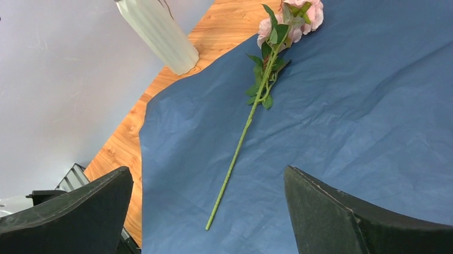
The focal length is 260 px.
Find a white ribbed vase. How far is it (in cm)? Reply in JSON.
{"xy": [146, 15], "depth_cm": 52.4}
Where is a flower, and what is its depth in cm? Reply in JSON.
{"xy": [316, 11], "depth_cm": 44.8}
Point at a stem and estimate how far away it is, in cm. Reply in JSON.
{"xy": [268, 71], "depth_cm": 45.2}
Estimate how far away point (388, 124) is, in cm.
31.2
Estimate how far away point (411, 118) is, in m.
0.300
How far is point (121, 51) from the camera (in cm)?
69.4
